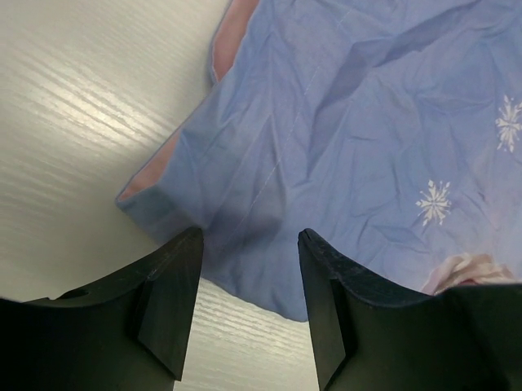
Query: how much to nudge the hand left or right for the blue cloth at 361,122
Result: 0.066 m right.
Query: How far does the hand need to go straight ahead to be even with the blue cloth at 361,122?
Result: 0.076 m.
